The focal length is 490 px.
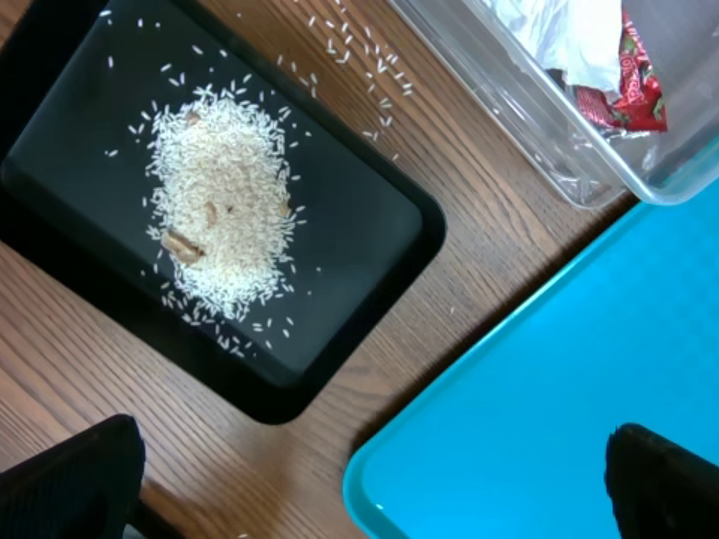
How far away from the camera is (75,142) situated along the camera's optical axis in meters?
0.329

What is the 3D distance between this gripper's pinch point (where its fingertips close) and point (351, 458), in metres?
0.285

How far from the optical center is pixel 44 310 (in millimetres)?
353

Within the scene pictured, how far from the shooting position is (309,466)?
0.375 m

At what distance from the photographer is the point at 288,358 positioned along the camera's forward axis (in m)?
0.357

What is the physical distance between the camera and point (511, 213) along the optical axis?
13.24 inches

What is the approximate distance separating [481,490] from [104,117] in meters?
0.382

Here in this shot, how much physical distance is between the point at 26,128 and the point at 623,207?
0.408 m

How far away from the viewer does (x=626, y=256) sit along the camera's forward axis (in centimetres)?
33.8

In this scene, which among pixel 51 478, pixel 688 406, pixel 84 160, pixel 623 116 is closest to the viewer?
pixel 51 478

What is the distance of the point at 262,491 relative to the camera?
37.9 centimetres

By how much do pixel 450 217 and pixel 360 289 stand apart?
8.1 cm

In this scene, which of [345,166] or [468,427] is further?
[468,427]

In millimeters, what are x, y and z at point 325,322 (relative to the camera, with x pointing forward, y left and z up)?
(352, 24, -38)

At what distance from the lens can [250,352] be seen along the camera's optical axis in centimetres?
35.7

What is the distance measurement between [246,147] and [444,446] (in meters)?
0.261

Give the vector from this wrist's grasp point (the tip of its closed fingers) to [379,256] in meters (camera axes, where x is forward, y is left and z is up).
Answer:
(0.248, -0.012, 0.043)

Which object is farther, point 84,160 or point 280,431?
point 280,431

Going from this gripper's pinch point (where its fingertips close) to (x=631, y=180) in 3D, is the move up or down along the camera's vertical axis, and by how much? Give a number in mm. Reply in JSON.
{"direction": "up", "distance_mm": 79}

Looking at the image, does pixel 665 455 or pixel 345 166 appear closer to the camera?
pixel 665 455

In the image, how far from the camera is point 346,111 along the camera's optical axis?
32.5 cm

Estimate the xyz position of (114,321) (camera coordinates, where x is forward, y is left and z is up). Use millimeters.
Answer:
(352, 174, -37)

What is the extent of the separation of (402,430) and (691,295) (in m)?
0.235

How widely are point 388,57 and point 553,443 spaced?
1.005ft

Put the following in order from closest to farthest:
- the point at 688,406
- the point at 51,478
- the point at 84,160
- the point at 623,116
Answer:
1. the point at 51,478
2. the point at 623,116
3. the point at 84,160
4. the point at 688,406

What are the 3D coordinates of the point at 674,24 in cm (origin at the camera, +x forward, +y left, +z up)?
(31.0, -20.8, 16.2)

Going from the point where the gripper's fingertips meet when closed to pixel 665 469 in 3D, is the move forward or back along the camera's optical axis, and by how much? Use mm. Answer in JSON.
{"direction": "back", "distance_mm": 20}
